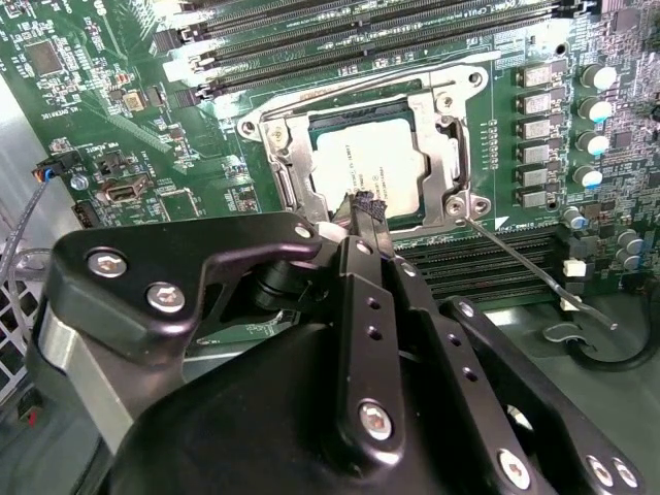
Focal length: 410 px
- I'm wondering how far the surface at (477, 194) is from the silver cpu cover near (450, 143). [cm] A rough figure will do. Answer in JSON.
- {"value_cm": 3}
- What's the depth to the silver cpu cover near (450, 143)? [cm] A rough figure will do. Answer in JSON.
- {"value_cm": 16}
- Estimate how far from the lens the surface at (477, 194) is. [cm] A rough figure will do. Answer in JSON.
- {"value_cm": 18}
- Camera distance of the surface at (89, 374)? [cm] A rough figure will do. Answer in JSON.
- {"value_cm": 7}
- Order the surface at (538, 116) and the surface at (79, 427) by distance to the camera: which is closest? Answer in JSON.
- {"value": "surface at (538, 116)"}
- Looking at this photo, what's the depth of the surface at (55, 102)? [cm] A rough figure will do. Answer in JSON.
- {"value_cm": 17}
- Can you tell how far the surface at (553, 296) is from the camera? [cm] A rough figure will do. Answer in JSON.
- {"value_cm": 21}
